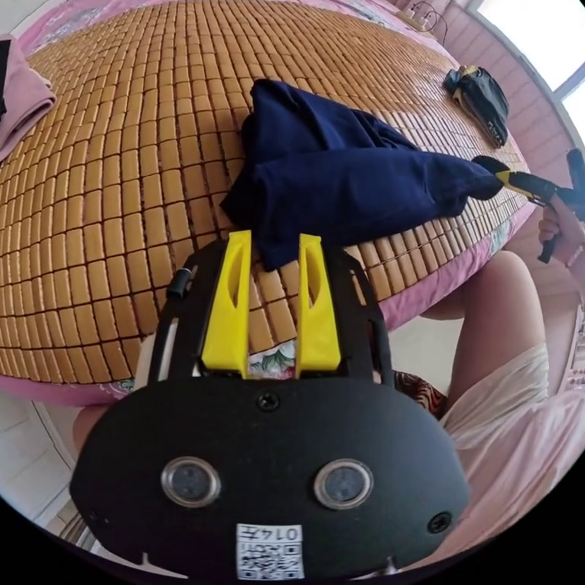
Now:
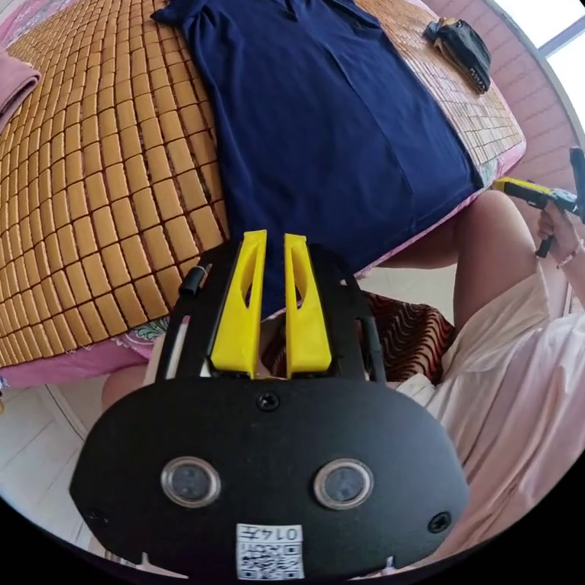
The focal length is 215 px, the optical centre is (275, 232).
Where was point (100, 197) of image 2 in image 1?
[97, 252]
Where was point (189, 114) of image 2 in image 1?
[191, 175]
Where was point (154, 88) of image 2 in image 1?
[161, 139]
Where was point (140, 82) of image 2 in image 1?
[147, 131]
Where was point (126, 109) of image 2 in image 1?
[130, 160]
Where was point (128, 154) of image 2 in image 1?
[127, 210]
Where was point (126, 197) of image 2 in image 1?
[121, 255]
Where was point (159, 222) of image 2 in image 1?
[150, 288]
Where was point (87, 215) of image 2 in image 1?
[83, 264]
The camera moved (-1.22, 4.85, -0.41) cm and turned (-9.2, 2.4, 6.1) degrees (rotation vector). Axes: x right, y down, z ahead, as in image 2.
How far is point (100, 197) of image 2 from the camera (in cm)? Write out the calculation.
Match in image 1: (97, 252)
Lens distortion: too large to triangulate
Estimated depth ≈ 18.5 cm
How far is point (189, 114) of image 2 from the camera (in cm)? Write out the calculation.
Match in image 1: (191, 175)
Lens distortion: too large to triangulate
Estimated depth ≈ 21.8 cm
